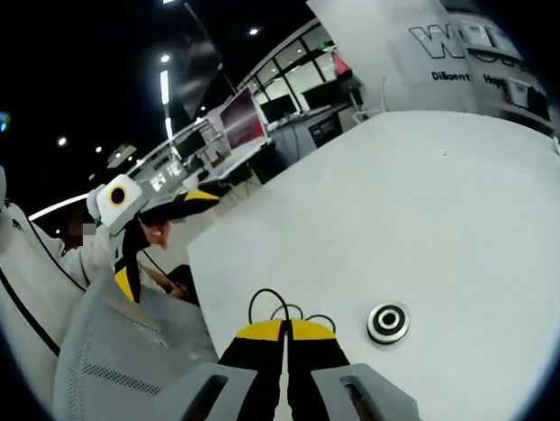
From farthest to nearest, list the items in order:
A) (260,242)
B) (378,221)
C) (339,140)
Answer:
(339,140)
(260,242)
(378,221)

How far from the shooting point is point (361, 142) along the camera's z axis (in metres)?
0.59

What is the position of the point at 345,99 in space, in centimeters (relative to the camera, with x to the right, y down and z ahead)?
(87.3, -153.3, 218.0)

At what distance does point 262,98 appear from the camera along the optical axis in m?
4.23

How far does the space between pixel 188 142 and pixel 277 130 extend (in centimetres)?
187.0

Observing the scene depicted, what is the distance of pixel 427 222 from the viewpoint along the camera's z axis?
0.697 feet

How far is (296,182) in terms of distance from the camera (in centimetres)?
53.0

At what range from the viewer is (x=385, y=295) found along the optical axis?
0.552 feet

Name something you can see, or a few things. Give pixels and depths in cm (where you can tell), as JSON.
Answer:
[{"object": "metal wheel", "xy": [389, 323], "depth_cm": 12.6}, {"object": "rubber ring", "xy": [261, 294]}, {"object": "table", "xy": [426, 203], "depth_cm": 24.1}]

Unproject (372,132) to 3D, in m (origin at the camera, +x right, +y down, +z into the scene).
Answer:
(0.361, -0.317, 0.647)

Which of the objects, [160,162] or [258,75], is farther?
[160,162]

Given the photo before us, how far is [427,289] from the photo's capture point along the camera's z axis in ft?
0.47

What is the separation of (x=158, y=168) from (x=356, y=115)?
198.47 inches

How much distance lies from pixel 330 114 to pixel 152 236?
2244 mm

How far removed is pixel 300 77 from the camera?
3108mm

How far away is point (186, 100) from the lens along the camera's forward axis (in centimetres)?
72.1

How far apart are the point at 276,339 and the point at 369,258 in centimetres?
19.0

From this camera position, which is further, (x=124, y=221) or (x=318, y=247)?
(x=318, y=247)
